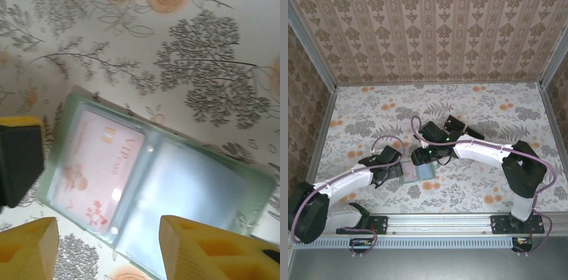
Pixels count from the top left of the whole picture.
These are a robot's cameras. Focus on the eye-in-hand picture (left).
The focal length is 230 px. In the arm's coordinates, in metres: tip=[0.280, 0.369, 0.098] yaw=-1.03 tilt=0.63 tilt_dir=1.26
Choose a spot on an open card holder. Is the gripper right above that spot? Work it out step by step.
Open card holder: at (198, 187)
Spot straight below the gripper: (155, 190)
Offset right in the picture ≈ 0.029 m
Offset up in the picture ≈ 0.004 m
Picture right, in the arm's axes = (cos(yaw), sin(yaw)) = (cos(-1.03), sin(-1.03)) = (0.515, -0.857)
Picture up, in the arm's axes = (-sin(yaw), cos(yaw)) = (0.857, 0.515)
Move = offset right × picture right + offset up × picture up = 0.029 × (0.515, -0.857) + 0.004 × (0.857, 0.515) = (0.018, -0.023) m
New position = tip + move = (0.280, 0.369) + (0.018, -0.023) = (0.298, 0.346) m
Length of the move = √(0.018² + (-0.023)²) = 0.029 m
Lined up (within 0.02 m)? 0.029 ≥ 0.02, so no
